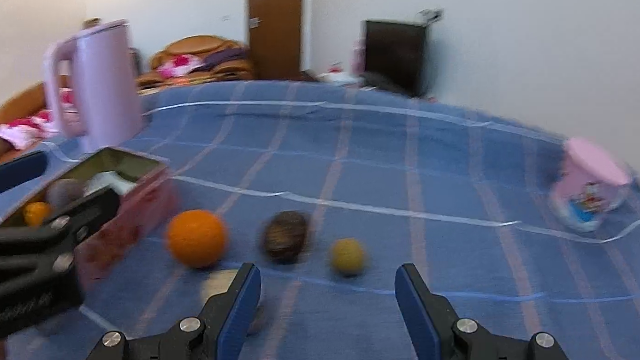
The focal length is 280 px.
width of the yellow-green fruit seen at [346, 253] in scene: 1.0 inches
more distant of the pink kettle seen at [114, 101] / the yellow-green fruit seen at [346, 253]: The pink kettle
distance from the pink kettle seen at [114, 101] to the yellow-green fruit seen at [346, 253]: 17.5 inches
